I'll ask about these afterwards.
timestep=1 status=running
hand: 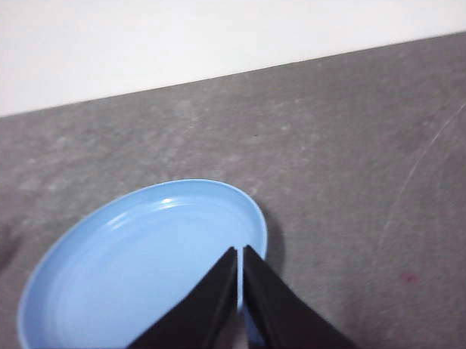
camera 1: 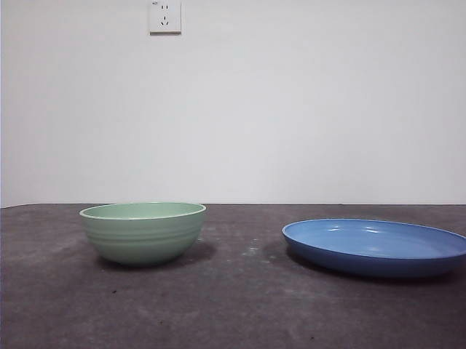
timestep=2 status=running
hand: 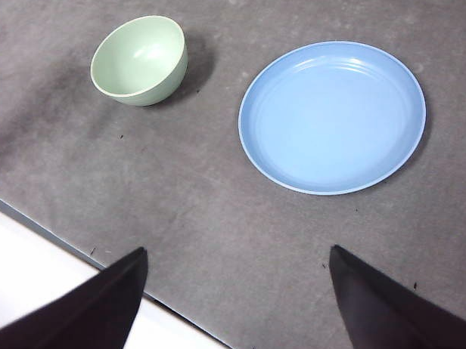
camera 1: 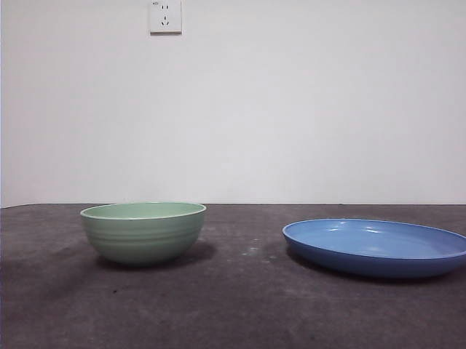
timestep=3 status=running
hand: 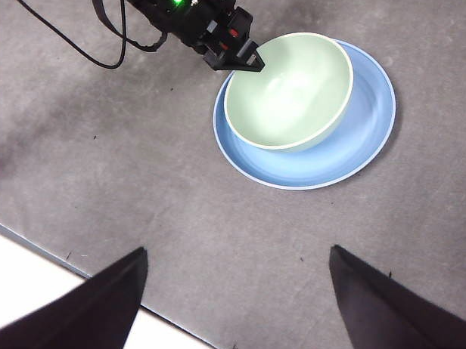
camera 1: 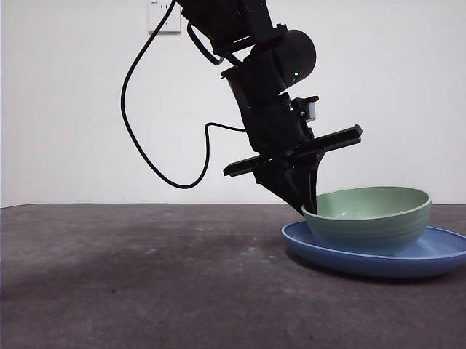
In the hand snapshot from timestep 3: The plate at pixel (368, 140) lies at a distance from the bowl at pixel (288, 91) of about 111mm.
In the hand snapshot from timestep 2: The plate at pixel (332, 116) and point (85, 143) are 338mm apart.
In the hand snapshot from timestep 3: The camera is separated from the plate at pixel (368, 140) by 366mm.
